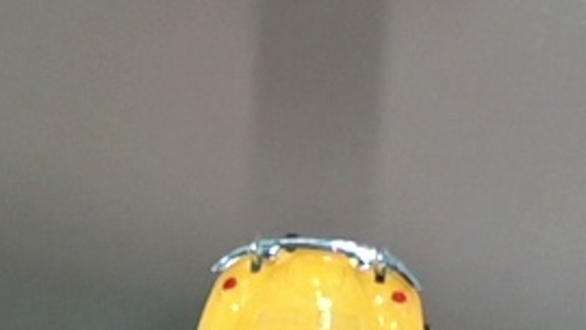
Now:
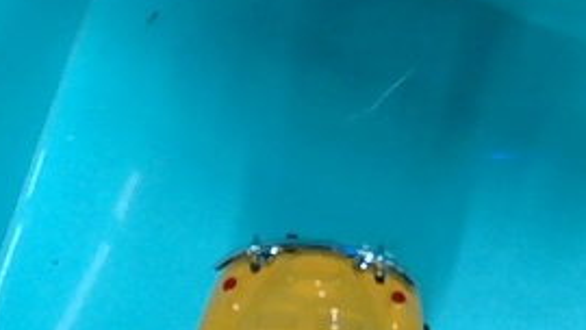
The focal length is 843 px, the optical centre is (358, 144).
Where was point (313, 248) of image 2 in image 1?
moved
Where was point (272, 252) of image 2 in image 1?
moved
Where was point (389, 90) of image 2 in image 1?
out of view
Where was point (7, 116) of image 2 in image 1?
out of view
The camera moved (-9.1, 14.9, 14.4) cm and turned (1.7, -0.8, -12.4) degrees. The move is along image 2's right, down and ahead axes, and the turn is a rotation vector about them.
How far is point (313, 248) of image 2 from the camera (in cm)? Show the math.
Match in image 1: it moved, so can't triangulate
Depth by eye: about 16.7 cm
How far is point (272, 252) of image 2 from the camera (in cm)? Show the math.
Match in image 1: it moved, so can't triangulate
Depth by eye: about 16.6 cm
